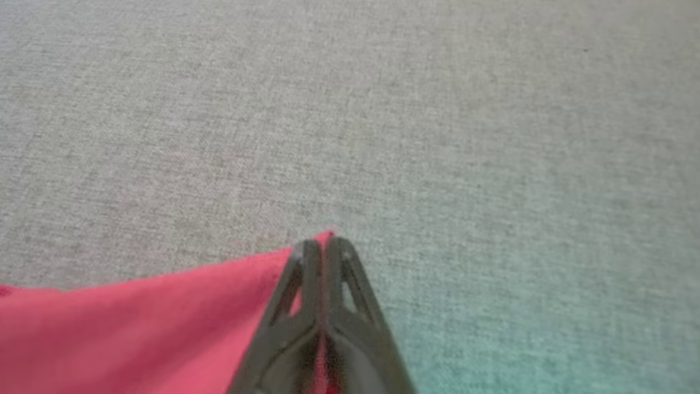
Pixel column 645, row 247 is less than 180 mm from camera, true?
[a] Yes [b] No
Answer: a
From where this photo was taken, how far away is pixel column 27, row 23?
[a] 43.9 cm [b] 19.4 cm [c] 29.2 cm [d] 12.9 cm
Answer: b
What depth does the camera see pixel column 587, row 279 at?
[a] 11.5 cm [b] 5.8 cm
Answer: a
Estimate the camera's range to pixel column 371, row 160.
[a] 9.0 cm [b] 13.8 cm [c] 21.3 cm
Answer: b
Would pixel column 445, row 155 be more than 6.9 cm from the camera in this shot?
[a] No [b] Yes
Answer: b
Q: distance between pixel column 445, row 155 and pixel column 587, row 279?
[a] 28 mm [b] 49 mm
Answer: b
